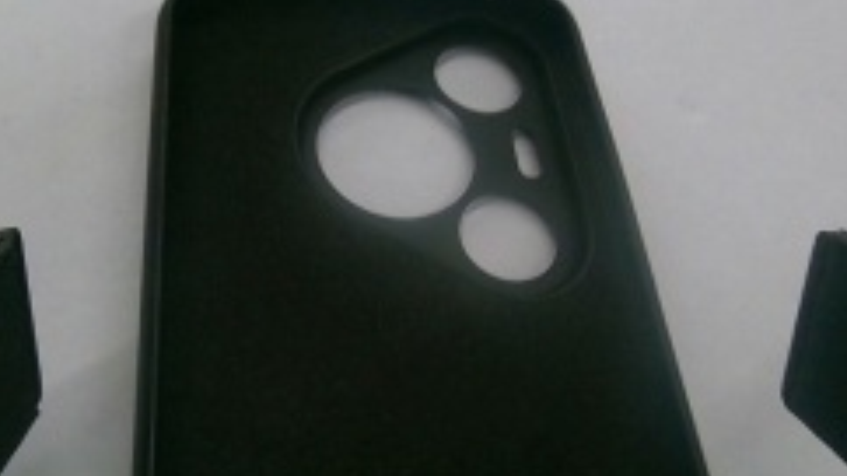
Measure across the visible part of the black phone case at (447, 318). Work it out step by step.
True size ≈ 8.3 cm
Endpoints: (145, 318), (659, 318)
Size in pixels = 659 - 145 = 514 px
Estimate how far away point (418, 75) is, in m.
0.15
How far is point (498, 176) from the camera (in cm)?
13.9
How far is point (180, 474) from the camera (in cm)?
10.5
